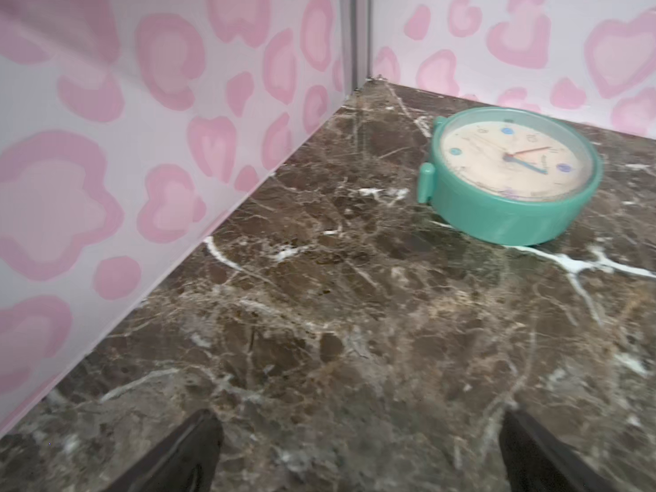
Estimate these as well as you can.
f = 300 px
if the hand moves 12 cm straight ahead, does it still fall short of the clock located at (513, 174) Yes.
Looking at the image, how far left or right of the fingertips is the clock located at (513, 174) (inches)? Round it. 4 in to the right.
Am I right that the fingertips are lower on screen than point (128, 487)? No.
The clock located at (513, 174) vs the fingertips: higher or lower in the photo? Higher.
